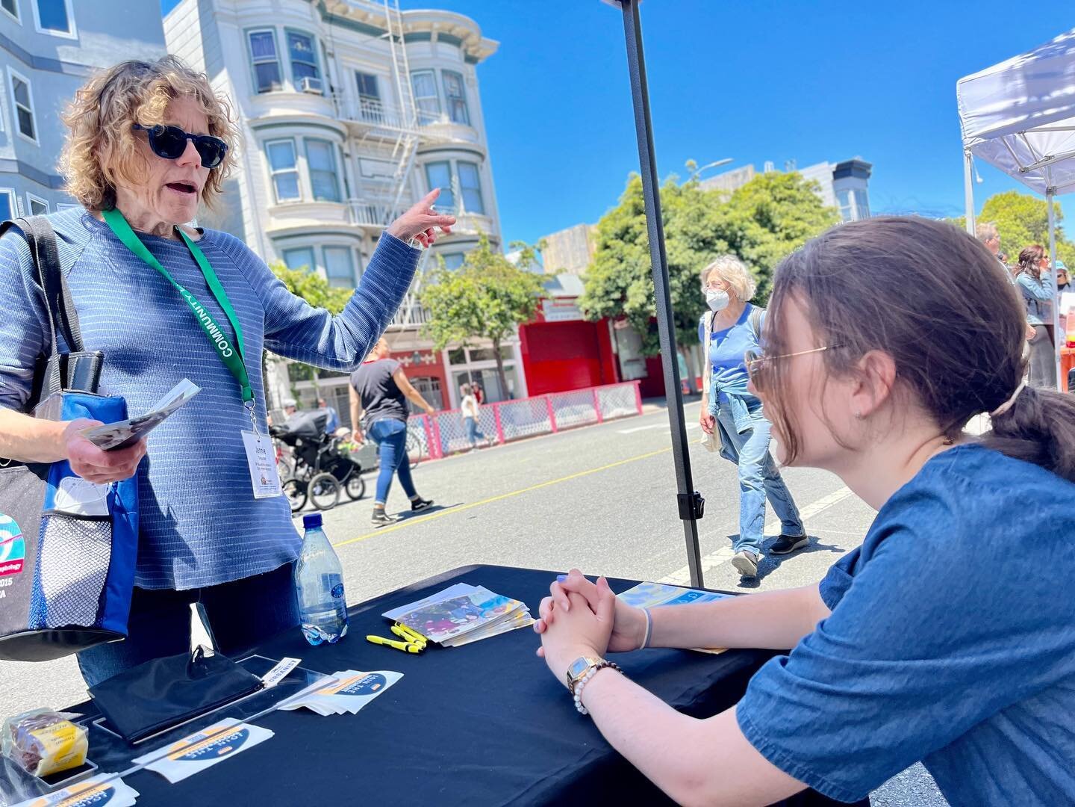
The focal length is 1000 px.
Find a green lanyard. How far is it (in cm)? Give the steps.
Pixel: (192, 300)
Endpoints: (116, 210), (251, 418)
Size in the image = √((251 - 116)² + (418 - 210)²) = 248 px
Physical size ≈ 36.0 cm
Depth = focal length × physical size / size in the image = 1000 × 36.0 / 248 = 145.2 cm
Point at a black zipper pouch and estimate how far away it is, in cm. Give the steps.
Pixel: (171, 692)
Endpoints: (100, 709), (255, 675)
Size in the image = √((255 - 100)² + (709 - 675)²) = 159 px
Physical size ≈ 18.9 cm
Depth = focal length × physical size / size in the image = 1000 × 18.9 / 159 = 118.9 cm
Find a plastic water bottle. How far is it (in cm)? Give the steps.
Pixel: (319, 586)
Endpoints: (312, 513), (327, 641)
Size in the image = √((327 - 312)² + (641 - 513)²) = 129 px
Physical size ≈ 17.8 cm
Depth = focal length × physical size / size in the image = 1000 × 17.8 / 129 = 138.0 cm
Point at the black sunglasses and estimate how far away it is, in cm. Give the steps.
Pixel: (178, 143)
Endpoints: (131, 128), (224, 154)
Size in the image = √((224 - 131)² + (154 - 128)²) = 97 px
Physical size ≈ 13.7 cm
Depth = focal length × physical size / size in the image = 1000 × 13.7 / 97 = 141.2 cm
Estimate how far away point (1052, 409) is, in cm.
99.7
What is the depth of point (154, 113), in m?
1.403
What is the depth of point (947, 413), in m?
1.001
